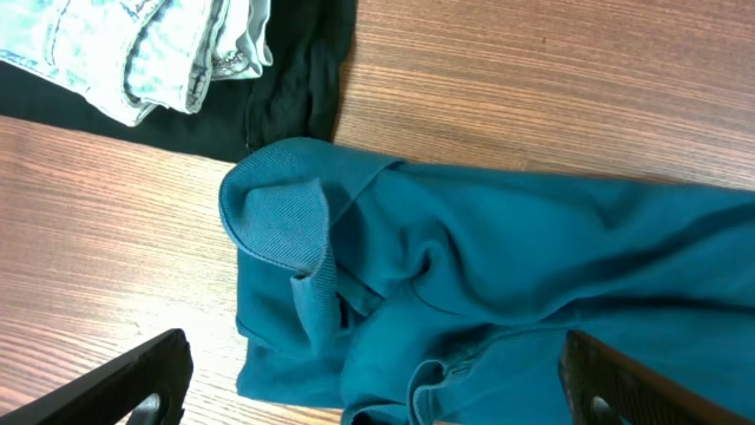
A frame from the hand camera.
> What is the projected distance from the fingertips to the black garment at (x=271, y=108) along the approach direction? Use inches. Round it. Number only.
7
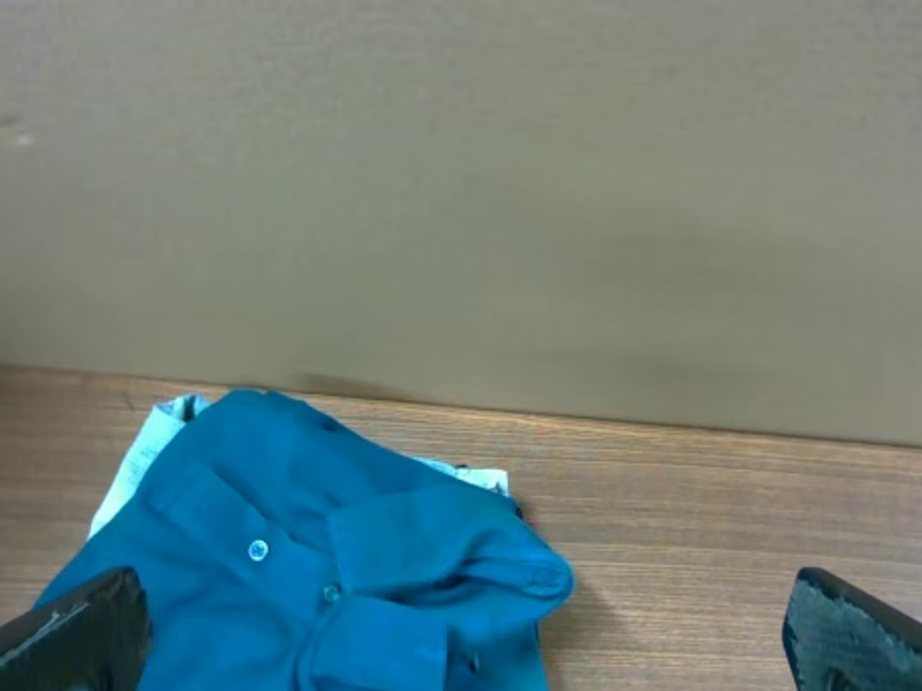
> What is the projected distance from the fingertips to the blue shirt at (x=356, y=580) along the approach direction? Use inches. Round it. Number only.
7
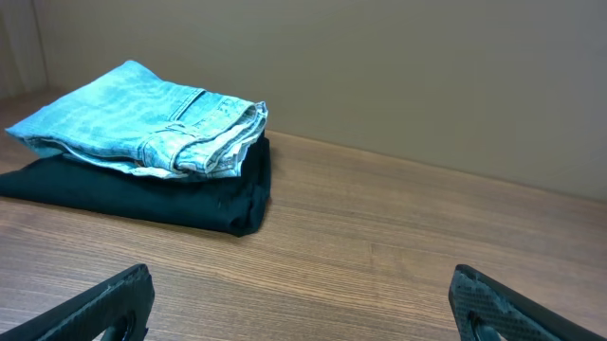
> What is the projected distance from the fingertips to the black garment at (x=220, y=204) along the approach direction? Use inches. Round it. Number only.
9
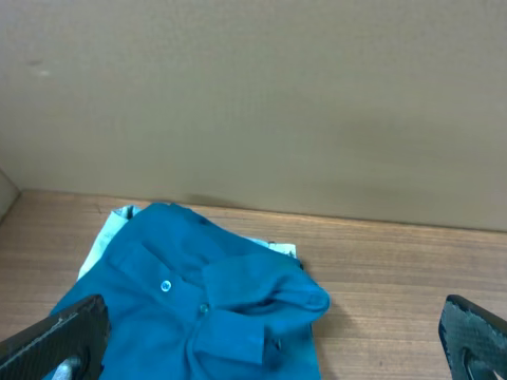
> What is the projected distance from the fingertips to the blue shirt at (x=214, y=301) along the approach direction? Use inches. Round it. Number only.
7
